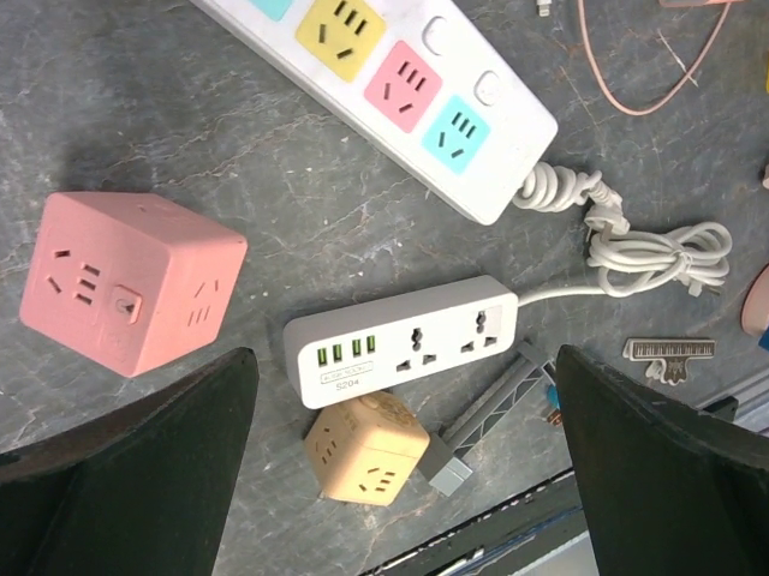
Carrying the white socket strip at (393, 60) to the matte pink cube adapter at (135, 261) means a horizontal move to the left in the frame.
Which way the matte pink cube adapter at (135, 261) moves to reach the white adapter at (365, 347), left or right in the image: right.
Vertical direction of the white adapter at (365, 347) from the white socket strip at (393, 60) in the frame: down
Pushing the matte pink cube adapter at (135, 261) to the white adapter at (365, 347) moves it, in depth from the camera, farther
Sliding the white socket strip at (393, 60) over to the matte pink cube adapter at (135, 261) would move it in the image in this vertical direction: down.
